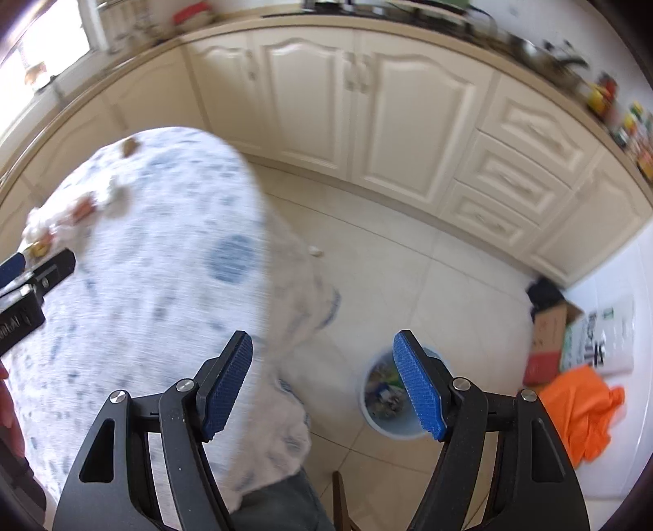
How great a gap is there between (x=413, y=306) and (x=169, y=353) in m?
0.84

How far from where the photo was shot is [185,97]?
84.5 centimetres

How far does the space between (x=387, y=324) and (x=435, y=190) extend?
519mm

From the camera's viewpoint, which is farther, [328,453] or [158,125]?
[158,125]

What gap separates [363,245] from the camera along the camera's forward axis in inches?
38.41

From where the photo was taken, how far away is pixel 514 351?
749 millimetres

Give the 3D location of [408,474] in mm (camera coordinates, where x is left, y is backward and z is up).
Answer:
(-288, -579, -674)

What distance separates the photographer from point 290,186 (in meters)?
1.13

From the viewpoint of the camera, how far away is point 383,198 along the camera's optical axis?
1.03m

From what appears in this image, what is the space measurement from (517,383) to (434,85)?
108.0cm

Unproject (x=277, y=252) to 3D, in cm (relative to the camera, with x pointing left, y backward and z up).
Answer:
(3.2, -18.9, 1.2)

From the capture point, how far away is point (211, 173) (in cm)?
21.5

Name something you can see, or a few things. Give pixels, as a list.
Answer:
- bin (391, 425)

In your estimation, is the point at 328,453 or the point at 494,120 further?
the point at 328,453

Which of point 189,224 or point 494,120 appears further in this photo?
point 494,120

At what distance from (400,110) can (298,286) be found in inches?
27.68

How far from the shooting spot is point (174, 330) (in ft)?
0.48

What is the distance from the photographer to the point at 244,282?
0.531ft
